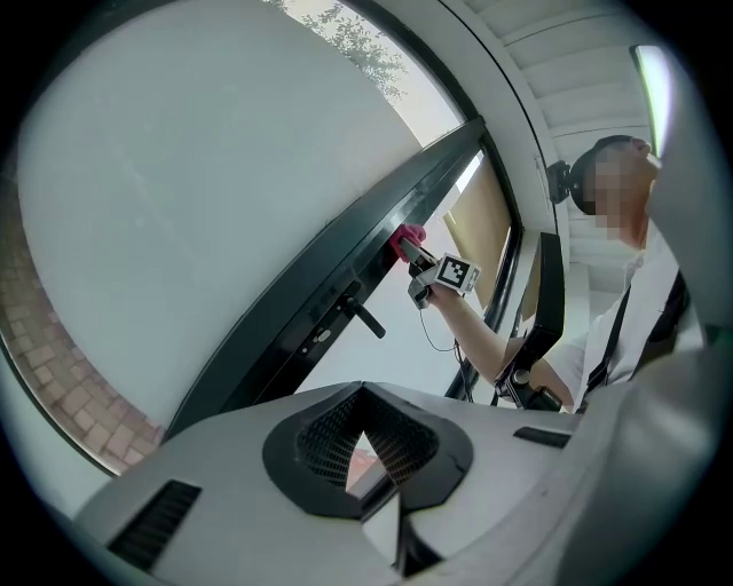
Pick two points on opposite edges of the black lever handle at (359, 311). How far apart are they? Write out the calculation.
Actual span ~ 11.7 cm
Opposite edges: (346, 298), (384, 336)
Apparent span = sqrt((384 - 346)**2 + (336 - 298)**2) = 54 px
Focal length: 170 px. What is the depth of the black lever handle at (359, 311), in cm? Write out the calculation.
Depth = focal length * actual span / apparent span = 170 * 11.7 / 54 = 36.8 cm
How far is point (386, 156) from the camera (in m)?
0.434
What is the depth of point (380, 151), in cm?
42.5
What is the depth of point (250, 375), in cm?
24.9
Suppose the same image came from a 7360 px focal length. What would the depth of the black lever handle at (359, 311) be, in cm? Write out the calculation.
Depth = focal length * actual span / apparent span = 7360 * 11.7 / 54 = 1594.7 cm
